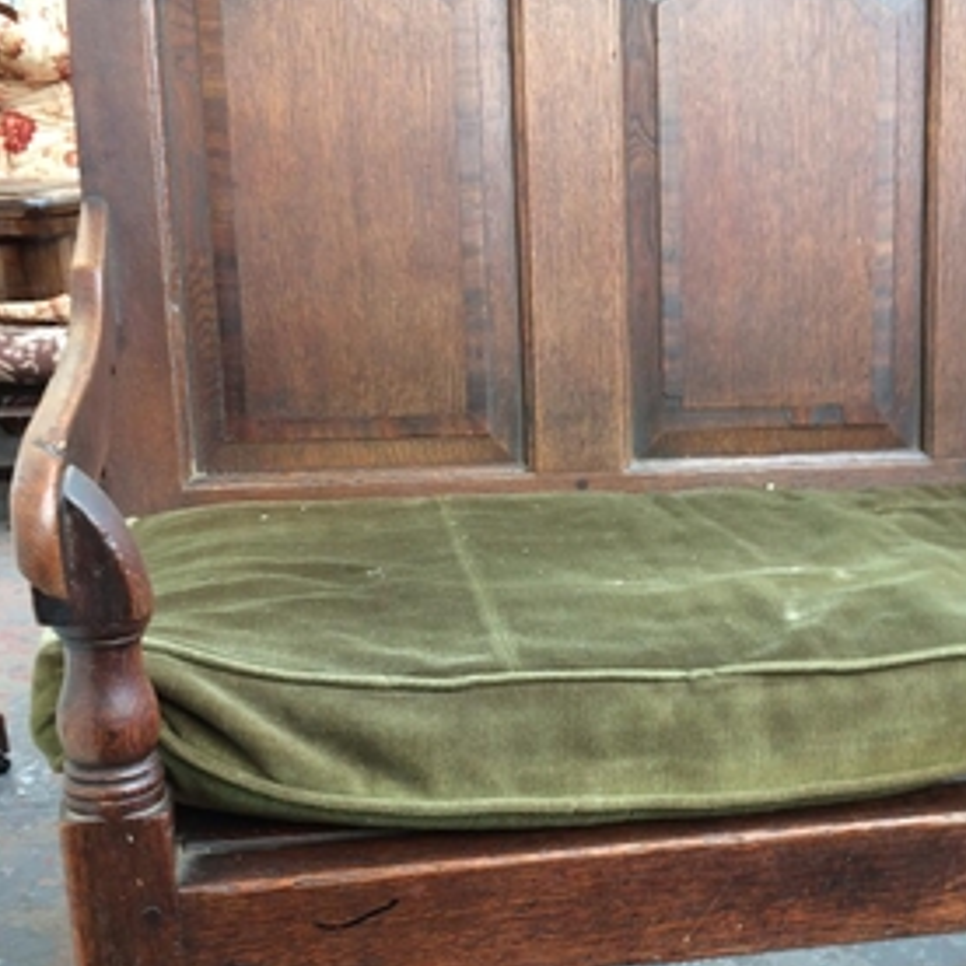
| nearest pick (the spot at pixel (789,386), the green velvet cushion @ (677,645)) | The green velvet cushion @ (677,645) |
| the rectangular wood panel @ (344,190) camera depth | 1.9 m |
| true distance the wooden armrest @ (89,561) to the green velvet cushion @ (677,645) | 0.4 m |
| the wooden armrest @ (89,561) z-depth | 1.3 m |
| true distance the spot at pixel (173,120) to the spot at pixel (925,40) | 0.7 m |
